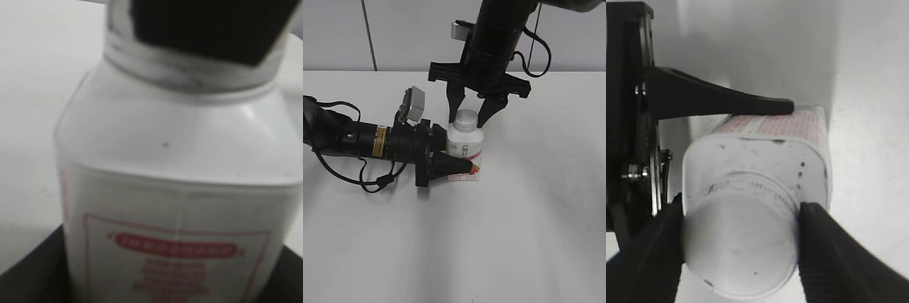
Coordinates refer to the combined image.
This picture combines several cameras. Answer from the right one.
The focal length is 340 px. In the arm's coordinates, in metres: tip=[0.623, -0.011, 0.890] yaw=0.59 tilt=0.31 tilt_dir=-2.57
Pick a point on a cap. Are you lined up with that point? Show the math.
Cap: pixel (739, 238)
Spot straight below the gripper: (741, 228)
Gap right in the image: about 0.004 m
Gap up in the image: about 0.007 m (measured parallel to the ground, though from here the point appears below the landing spot)
Image right, in the arm's axes = (cos(yaw), sin(yaw)) = (cos(0.59), sin(0.59)) = (0.831, 0.556)
Image up, in the arm's axes = (-sin(yaw), cos(yaw)) = (-0.556, 0.831)
Move = gap right * image right + gap up * image up = 0.004 * (0.831, 0.556) + 0.007 * (-0.556, 0.831) = (-0.001, 0.008) m
Target = tip + move = (0.623, -0.011) + (-0.001, 0.008) = (0.622, -0.003) m
Distance to move = sqrt((-0.001)^2 + 0.008^2) = 0.008 m
Lined up (within 0.02 m)? 0.008 < 0.02, so yes
